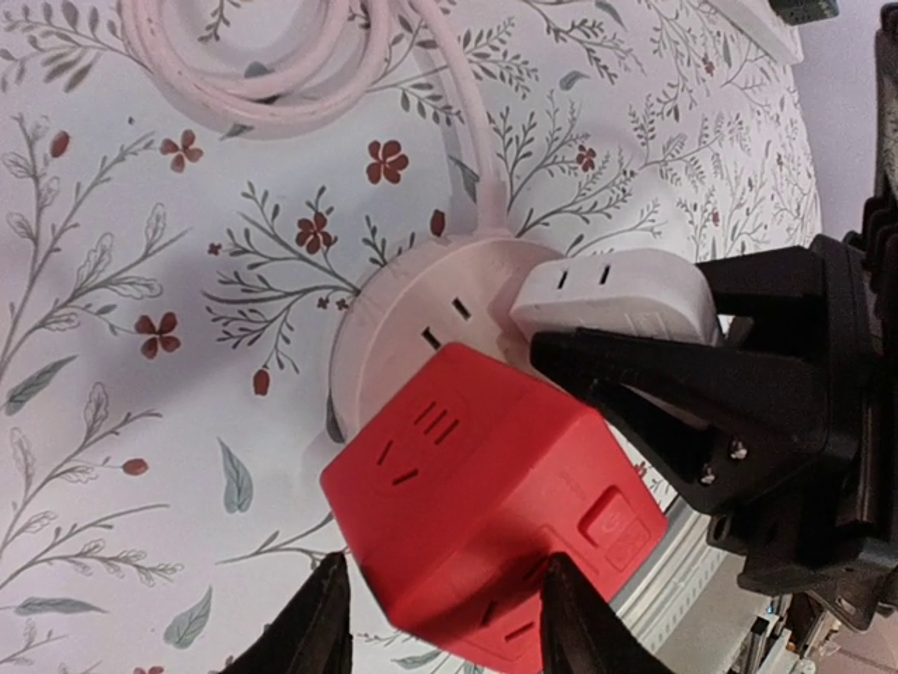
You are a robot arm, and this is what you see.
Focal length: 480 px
1. Of the two ends of the x-interval covering the red cube adapter and the white plug block seen at (637, 294), which, left or right, is set by the white plug block seen at (637, 294)?
right
2. If the image is revealed gradually from the bottom up, which of the white plug block seen at (637, 294) or the red cube adapter appears last?
the white plug block
3. After rotating the image 180 degrees, is the red cube adapter on the left or right of the white plug block seen at (637, 294)?
right
